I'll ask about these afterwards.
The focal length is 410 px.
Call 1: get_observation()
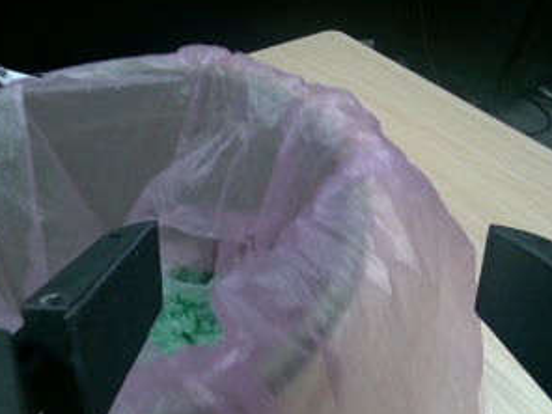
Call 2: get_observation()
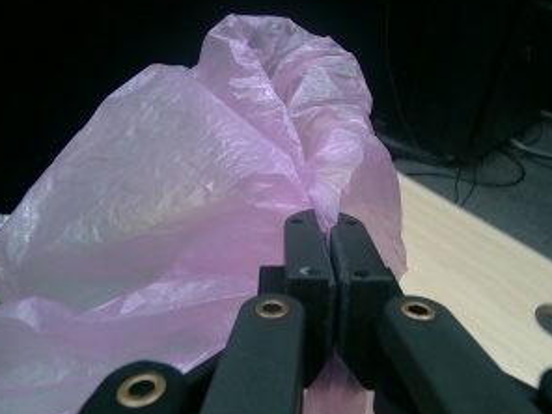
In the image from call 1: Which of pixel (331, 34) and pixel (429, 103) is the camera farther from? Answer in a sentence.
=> Pixel (331, 34) is further.
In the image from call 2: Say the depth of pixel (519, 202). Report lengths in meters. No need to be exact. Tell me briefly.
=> Estimated at 1.57 metres.
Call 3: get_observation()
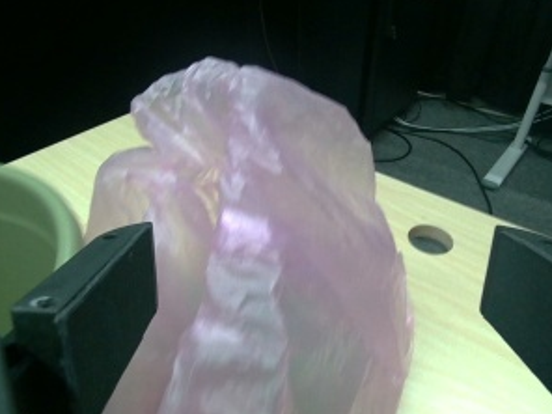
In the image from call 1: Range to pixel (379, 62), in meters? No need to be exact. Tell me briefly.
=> 0.66 metres, roughly.
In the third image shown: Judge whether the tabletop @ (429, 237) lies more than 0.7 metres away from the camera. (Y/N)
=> N
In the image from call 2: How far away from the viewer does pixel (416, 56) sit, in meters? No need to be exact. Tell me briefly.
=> Approximately 1.58 metres.
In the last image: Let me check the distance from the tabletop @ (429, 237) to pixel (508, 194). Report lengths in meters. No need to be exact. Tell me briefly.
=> Approximately 1.30 metres.
